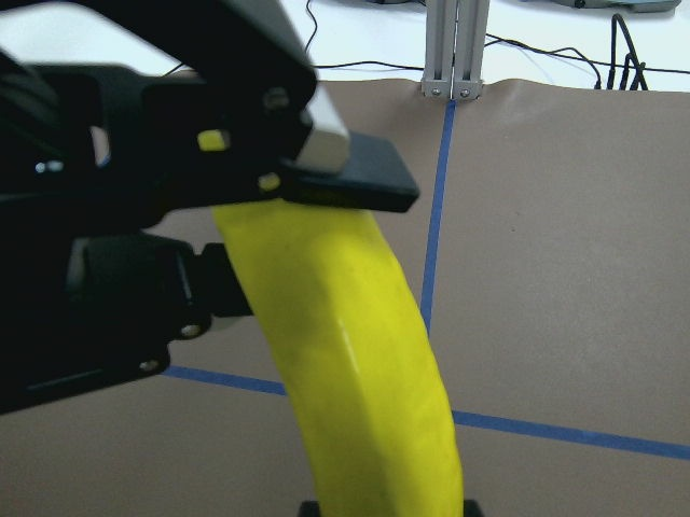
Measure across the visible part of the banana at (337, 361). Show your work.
Physical span: about 4.1 cm
Endpoints: (284, 381), (425, 330)
Apparent span = sqrt((425 - 284)^2 + (381 - 330)^2) = 150 px
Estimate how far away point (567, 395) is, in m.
0.38
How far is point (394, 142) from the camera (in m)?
0.56
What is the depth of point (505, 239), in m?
0.47
